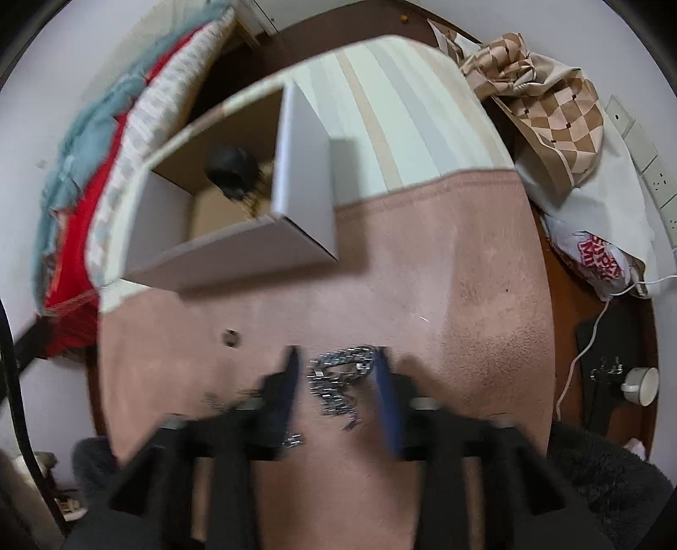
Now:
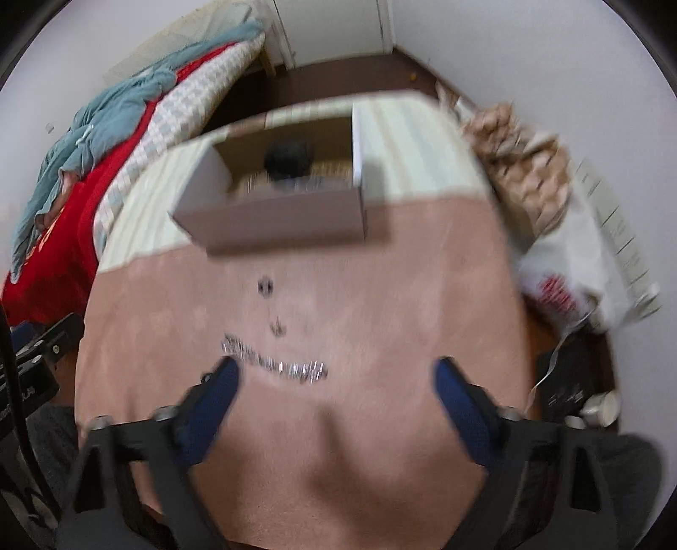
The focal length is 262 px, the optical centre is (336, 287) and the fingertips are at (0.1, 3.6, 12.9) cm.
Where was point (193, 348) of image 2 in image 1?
[183, 403]
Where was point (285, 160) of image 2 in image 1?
[223, 173]
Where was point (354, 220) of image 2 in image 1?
[307, 249]
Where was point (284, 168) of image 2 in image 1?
[229, 182]
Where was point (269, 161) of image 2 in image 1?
[211, 176]
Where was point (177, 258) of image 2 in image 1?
[155, 301]
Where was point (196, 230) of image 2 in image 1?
[152, 284]
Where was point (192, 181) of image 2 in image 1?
[137, 223]
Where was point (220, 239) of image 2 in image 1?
[181, 284]
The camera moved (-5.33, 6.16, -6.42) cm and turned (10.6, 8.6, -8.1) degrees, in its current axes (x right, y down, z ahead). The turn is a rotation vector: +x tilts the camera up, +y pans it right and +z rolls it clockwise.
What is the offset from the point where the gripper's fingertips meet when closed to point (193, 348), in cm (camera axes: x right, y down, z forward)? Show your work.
Same point in image 1: (183, 403)
Lens distortion: too large to triangulate
Estimated depth ≈ 22.3 cm
Right of the camera ≈ -14.0 cm
Down from the camera ≈ 6.0 cm
Offset = (right, down, depth) - fingertips = (-14.0, 6.0, 22.3) - (0.1, 3.6, 12.9) = (-14.1, 2.4, 9.4) cm
Is that point where the fingertips would close? no
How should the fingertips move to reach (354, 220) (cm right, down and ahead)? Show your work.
Same point in image 1: (307, 249)
Lens distortion: small
Corrected for the turn = (307, 249) rotated by (-10.6, -8.6, 8.1) degrees = (269, 291)
Parallax in x = 269 - 354 = -85 px
Pixels from centre = 269 - 336 = -67 px
Depth = (focal length · move right - pixels from centre · move ahead) / parallax = (262 · (-5.33) - (-67) · (-6.42)) / (-85) = (-1396.46 - 430.14) / (-85) = -1826.6 / (-85) = 21.5 cm
Right of the camera = (x - centre x) · depth / focal length = (354 - 336) · 21.5 / 262 = 1.5 cm
Down from the camera = (y - centre y) · depth / focal length = (220 - 287) · 21.5 / 262 = -5.5 cm
Offset = (right, down, depth) - fingertips = (1.5, -5.5, 21.5) - (0.1, 3.6, 12.9) = (1.4, -9.1, 8.6) cm
Is that point where the fingertips would close? no
